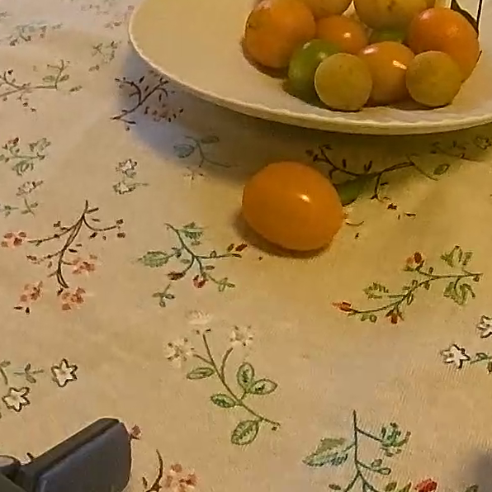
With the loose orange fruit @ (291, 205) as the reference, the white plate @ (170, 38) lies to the left in the picture.
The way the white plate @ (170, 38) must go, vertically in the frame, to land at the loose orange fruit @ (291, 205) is down.
